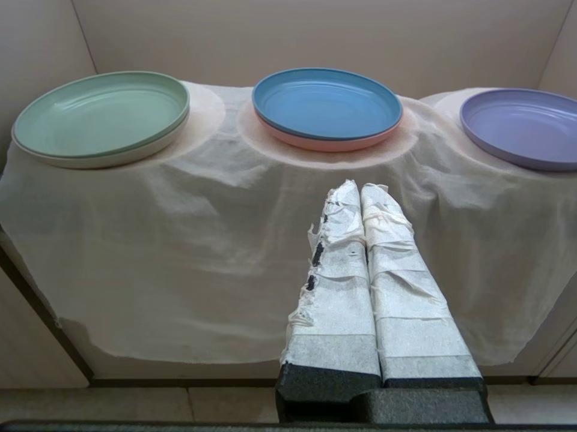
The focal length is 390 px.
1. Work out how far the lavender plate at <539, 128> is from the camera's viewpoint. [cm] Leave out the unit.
50.2
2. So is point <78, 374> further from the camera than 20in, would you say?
Yes
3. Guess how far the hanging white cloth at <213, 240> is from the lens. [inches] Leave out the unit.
17.4
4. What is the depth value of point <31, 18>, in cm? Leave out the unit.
56.5
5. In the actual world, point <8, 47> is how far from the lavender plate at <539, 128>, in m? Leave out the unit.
0.695
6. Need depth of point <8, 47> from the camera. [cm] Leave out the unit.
52.3
